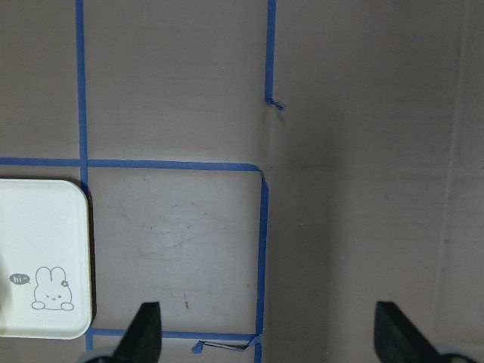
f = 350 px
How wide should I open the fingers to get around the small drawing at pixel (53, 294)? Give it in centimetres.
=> About 4.9 cm.
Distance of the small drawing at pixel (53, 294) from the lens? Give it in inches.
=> About 19.2 in from the camera.
